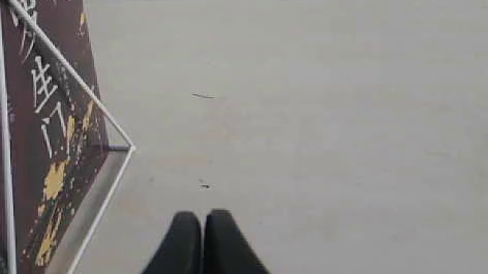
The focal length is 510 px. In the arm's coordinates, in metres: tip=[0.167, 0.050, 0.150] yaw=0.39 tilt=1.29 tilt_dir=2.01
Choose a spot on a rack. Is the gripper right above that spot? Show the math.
Rack: pixel (5, 145)
Spot straight below the gripper: below the picture
Error right in the picture ≈ -0.109 m
Error up in the picture ≈ 0.122 m
Picture right, in the arm's axes = (cos(yaw), sin(yaw)) = (cos(0.39), sin(0.39)) = (0.925, 0.380)
Picture up, in the arm's axes = (-sin(yaw), cos(yaw)) = (-0.380, 0.925)
Move = error right × picture right + error up × picture up = -0.109 × (0.925, 0.380) + 0.122 × (-0.380, 0.925) = (-0.147, 0.071) m
New position = tip + move = (0.167, 0.050) + (-0.147, 0.071) = (0.020, 0.121) m
Distance to move = √((-0.147)² + 0.071²) = 0.163 m
Lined up (within 0.02 m)? 0.163 ≥ 0.02, so no
